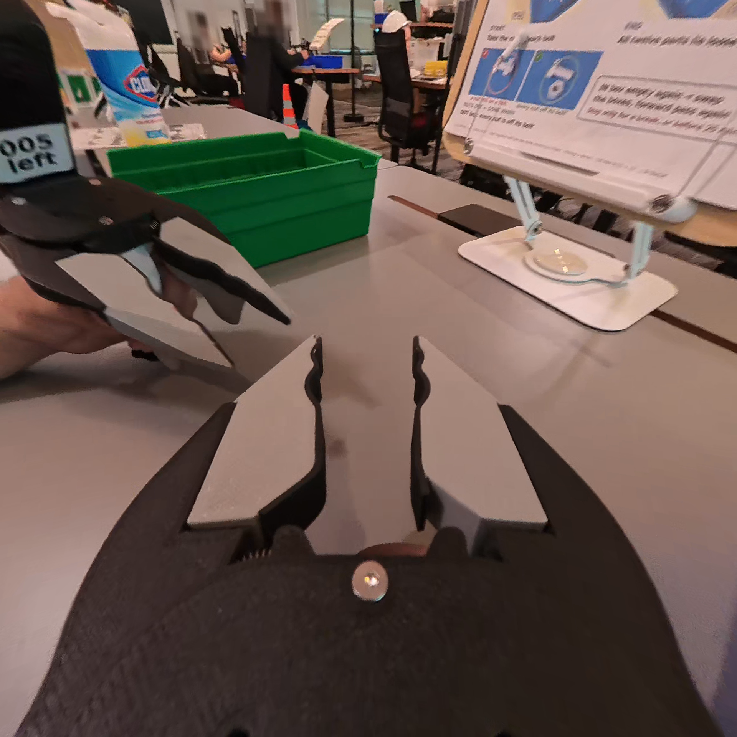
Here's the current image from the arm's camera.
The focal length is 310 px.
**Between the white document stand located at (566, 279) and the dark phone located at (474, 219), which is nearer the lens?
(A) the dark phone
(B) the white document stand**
B

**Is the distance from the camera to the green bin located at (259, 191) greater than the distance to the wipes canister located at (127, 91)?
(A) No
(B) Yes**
A

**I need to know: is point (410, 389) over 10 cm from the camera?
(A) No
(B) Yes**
B

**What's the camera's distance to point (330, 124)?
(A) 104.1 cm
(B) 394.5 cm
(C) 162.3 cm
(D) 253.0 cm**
B

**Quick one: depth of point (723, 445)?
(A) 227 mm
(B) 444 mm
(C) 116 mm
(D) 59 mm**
A

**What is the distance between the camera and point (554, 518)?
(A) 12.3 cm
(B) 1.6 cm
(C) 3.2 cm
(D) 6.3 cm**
D

